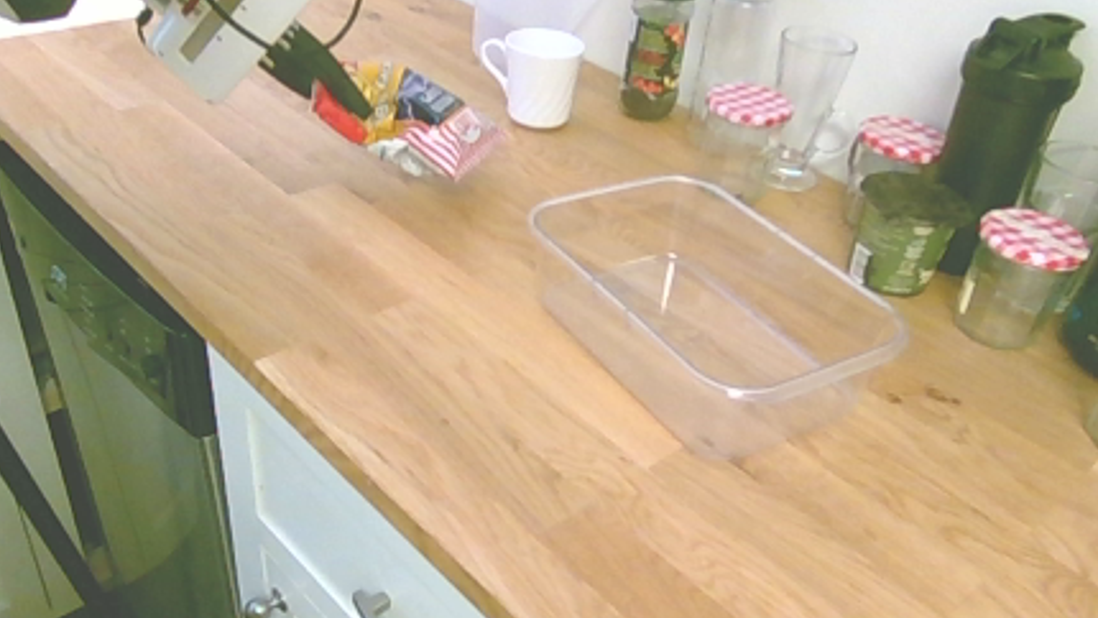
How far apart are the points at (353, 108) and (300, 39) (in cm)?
7.2
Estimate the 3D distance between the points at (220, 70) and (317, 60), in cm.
9.0
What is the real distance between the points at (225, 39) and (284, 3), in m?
0.077
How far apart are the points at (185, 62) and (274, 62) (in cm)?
8.4
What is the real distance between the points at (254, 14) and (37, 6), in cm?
18.0
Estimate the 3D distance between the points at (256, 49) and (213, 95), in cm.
8.0
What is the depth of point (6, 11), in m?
0.674
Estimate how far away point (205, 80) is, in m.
0.879
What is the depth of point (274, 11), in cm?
80.1
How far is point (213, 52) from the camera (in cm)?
85.1
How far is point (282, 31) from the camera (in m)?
0.826
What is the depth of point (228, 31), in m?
0.829
